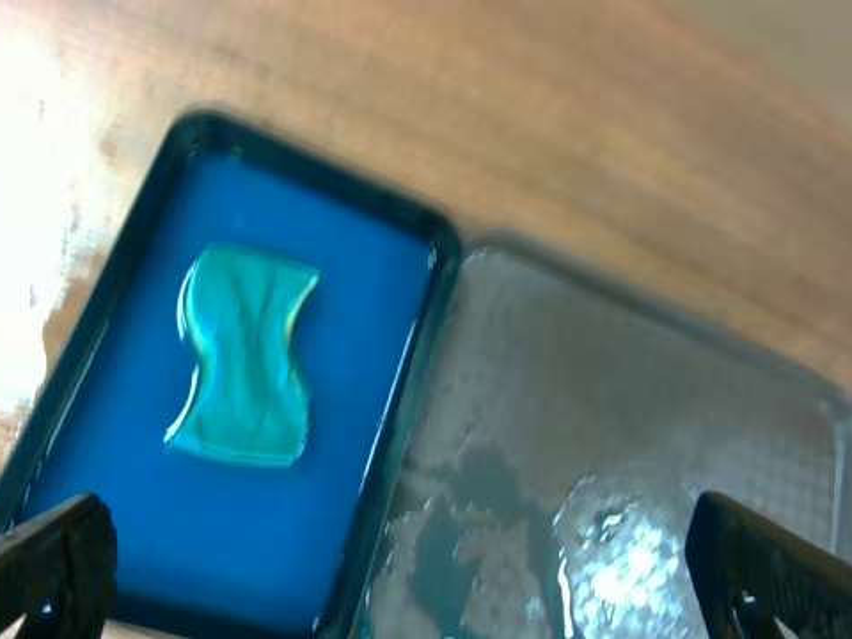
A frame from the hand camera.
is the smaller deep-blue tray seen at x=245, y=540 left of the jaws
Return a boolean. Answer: True
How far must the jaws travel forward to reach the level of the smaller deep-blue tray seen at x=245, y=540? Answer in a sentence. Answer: Looking down the gripper's axis, the fingertips are behind the smaller deep-blue tray seen at x=245, y=540 by 165 millimetres.
